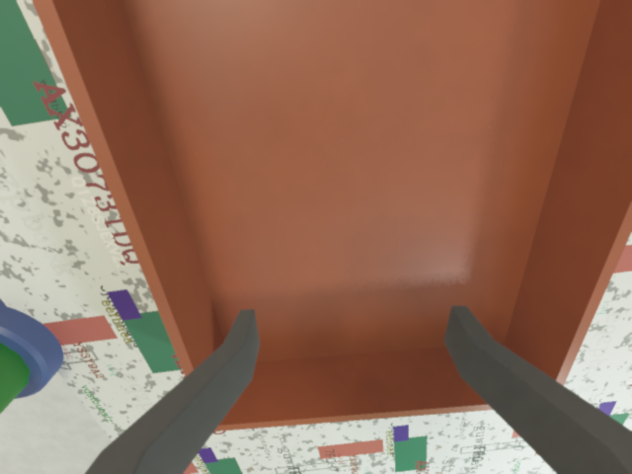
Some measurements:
Q1. closer to camera: point x=19, y=440 or point x=370, y=209?
A1. point x=370, y=209

Q2. Depth reading at point x=362, y=418? Give it in m. Leave out the unit.
A2. 0.223

Q3. Distance, the bin at x=360, y=182 to point x=253, y=298? Give it in m. Leave out the unit.
A3. 0.120

Q4. Is the bin at x=360, y=182 more distant from the camera than 0.09 m? Answer yes or no.
A4. yes

Q5. Which has the lower depth value, point x=253, y=298 or point x=337, y=463?
A5. point x=253, y=298

Q6. Estimate how far from the lens point x=443, y=246 is. Give it in m. Leave out the unit.
A6. 0.221

